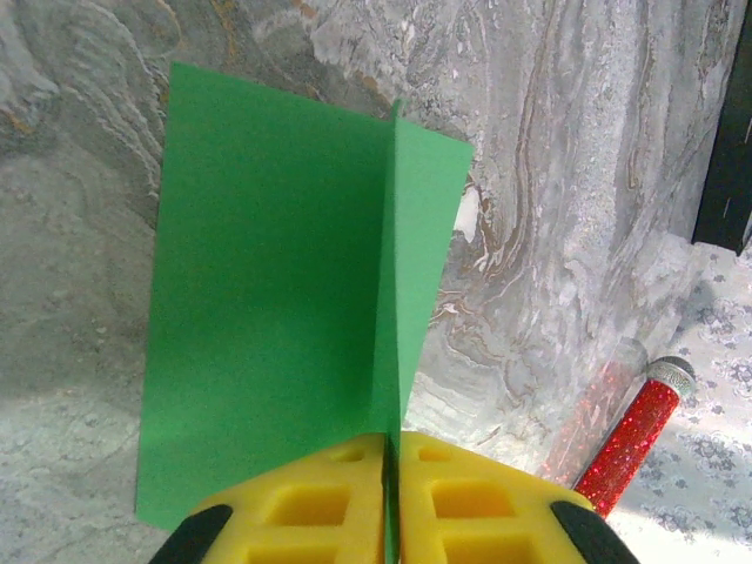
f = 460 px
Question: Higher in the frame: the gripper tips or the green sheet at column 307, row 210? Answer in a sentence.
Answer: The green sheet at column 307, row 210 is higher in the frame.

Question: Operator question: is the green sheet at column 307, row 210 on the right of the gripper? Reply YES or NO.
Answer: NO.

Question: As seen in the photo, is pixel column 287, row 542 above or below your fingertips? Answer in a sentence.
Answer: In the photo, pixel column 287, row 542 is below the fingertips.

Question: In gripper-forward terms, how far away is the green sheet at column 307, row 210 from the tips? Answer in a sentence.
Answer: Moving straight along its axis, the tool tip reaches the level of the green sheet at column 307, row 210 after 3.3 centimetres.

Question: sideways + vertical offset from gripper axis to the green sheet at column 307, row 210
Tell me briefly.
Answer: It's 1.9 centimetres to the left and 4.1 centimetres up.

